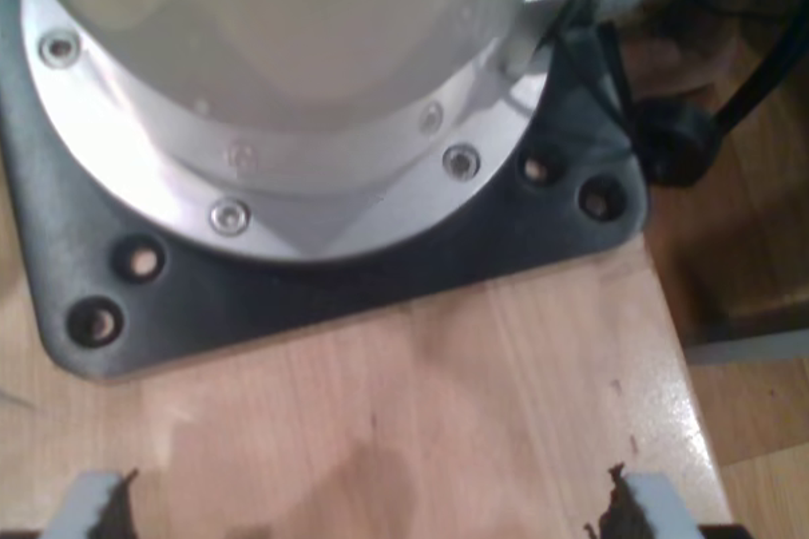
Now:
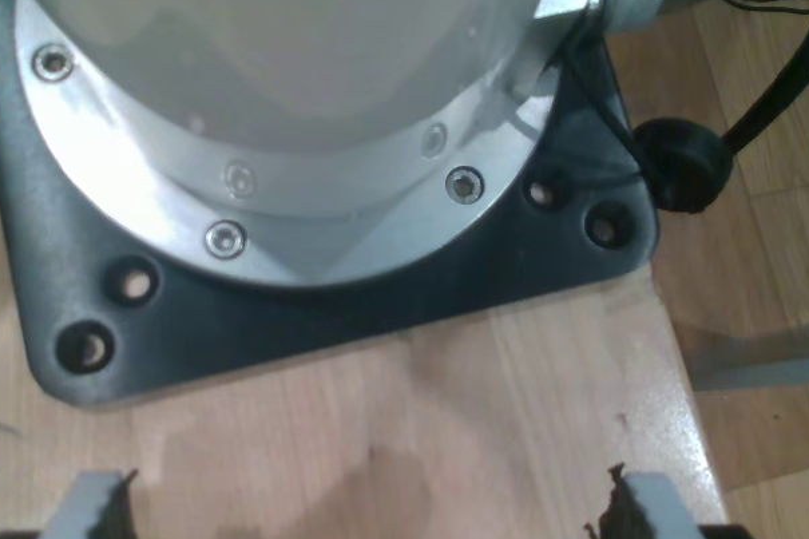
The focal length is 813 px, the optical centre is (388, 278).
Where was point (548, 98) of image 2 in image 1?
[541, 77]
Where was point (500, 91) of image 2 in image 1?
[494, 71]
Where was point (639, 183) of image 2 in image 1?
[631, 159]
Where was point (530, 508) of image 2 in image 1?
[527, 473]
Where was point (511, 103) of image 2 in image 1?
[505, 82]
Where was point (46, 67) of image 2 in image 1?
[52, 53]
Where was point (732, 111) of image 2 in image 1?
[724, 89]
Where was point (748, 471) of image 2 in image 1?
[743, 446]
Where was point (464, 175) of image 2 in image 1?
[460, 153]
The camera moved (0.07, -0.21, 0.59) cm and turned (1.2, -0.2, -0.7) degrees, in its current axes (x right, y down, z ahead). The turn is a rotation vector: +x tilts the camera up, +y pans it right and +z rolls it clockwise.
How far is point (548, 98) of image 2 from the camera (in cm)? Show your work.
Same point in image 1: (541, 77)
Lens distortion: small
Corrected for the turn = (541, 77) rotated by (-1.2, 0.2, 0.7) degrees = (546, 97)
Parallax in x = 546 - 548 = -2 px, too small to triangulate
Depth by eye ≈ 19.1 cm
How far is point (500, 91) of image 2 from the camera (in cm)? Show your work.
Same point in image 1: (494, 71)
Lens distortion: small
Corrected for the turn = (494, 71) rotated by (-1.2, 0.2, 0.7) degrees = (499, 90)
Parallax in x = 499 - 500 = -1 px, too small to triangulate
Depth by eye ≈ 18.8 cm
